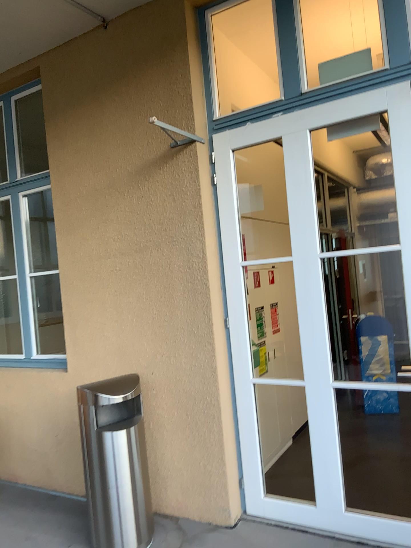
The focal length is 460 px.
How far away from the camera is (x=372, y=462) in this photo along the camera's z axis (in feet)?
12.5

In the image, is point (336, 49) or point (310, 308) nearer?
point (310, 308)

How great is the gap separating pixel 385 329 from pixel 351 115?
3037 millimetres

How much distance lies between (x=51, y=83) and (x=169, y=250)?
1.78 metres

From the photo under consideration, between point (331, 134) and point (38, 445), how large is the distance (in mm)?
3366

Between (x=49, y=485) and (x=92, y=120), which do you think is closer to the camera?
(x=92, y=120)

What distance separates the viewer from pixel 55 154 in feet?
12.0

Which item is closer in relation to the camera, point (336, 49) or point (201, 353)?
point (201, 353)

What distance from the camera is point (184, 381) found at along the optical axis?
3100mm

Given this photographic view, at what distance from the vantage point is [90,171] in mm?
3480

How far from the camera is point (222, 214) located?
3066 millimetres

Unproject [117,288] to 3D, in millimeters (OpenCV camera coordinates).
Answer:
(-644, 156, 3377)

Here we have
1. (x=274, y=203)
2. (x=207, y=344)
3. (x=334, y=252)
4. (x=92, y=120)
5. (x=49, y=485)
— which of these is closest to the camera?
(x=334, y=252)

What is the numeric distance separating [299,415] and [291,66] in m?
3.01

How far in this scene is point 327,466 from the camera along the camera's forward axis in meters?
2.76

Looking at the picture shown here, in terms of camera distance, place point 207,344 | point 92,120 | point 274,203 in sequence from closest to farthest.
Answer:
point 207,344 < point 92,120 < point 274,203

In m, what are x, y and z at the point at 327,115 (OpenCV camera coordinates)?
(0.73, -0.91, 2.71)

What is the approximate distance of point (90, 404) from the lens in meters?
2.82

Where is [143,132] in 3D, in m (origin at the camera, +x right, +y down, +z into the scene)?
(-0.43, -0.96, 3.22)

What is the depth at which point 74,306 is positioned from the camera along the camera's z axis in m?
3.59

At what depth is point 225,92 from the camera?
159 inches

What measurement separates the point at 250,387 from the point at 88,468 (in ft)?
3.75

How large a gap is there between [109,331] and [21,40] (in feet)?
7.52
